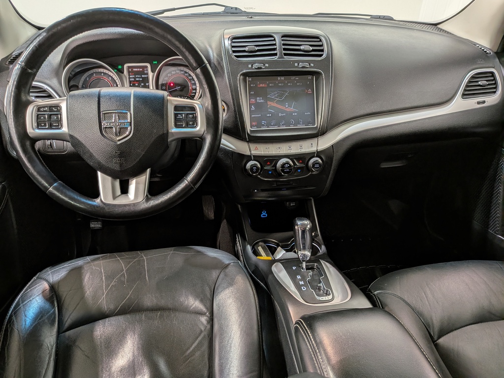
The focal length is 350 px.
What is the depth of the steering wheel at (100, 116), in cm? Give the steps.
Endpoints: (5, 113), (221, 113)
Real size ≈ 41.2 cm
Size in the image = 221 - 5 = 216 px
Distance from the camera = focal length * real size / size in the image = 350 * 41.2 / 216 = 66.8 cm
